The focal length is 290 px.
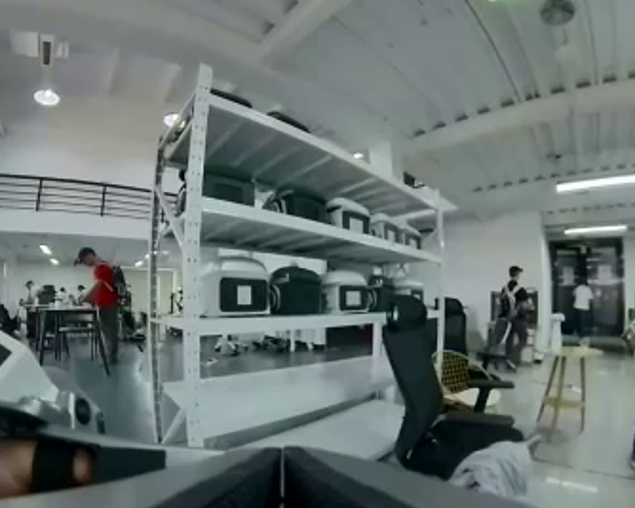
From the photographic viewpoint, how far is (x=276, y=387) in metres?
1.34

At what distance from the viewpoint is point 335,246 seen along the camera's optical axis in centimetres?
166.6

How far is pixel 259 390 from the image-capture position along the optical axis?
1277mm

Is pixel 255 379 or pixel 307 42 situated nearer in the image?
pixel 255 379

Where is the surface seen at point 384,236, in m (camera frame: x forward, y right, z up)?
(1.906, 0.445, 0.117)

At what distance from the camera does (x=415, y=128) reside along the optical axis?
3017 millimetres

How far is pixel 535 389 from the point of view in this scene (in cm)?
284.4

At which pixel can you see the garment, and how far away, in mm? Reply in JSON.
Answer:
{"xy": [500, 467], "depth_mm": 360}

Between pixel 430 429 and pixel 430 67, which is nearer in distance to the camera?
pixel 430 429

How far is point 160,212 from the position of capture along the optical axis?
4.405ft

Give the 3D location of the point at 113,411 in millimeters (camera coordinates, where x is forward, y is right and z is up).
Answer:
(1766, -1663, -1246)

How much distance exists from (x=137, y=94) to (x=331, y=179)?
4.98m

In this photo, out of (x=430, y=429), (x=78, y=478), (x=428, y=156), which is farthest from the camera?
(x=428, y=156)

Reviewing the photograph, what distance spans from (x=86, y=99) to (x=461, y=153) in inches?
288.20

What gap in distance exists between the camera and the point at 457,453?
863 mm

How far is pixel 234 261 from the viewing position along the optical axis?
1.19m

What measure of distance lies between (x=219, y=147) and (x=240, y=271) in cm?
66.0

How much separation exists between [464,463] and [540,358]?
533.5 centimetres
